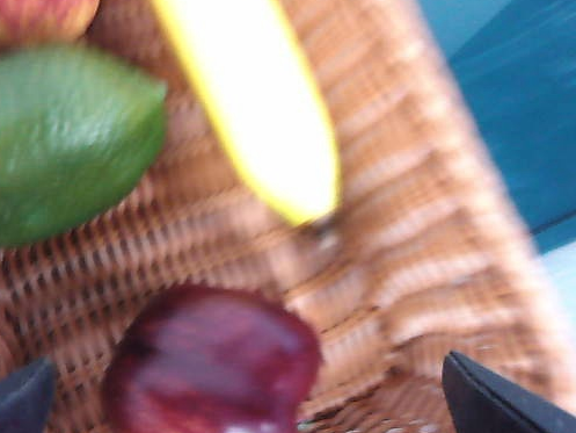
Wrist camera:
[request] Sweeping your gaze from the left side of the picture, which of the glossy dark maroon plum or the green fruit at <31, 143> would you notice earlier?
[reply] the green fruit
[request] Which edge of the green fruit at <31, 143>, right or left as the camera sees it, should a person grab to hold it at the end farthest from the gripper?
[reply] left
